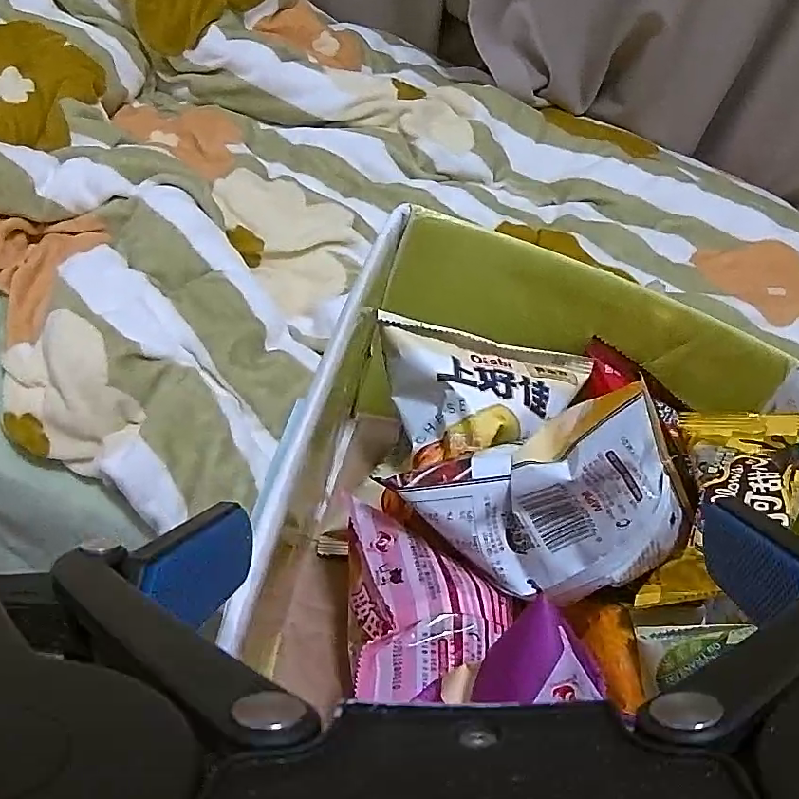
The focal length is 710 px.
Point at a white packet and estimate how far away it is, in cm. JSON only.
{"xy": [574, 510], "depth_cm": 25.7}
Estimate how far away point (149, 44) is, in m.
0.895
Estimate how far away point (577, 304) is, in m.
0.370
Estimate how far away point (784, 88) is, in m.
1.313
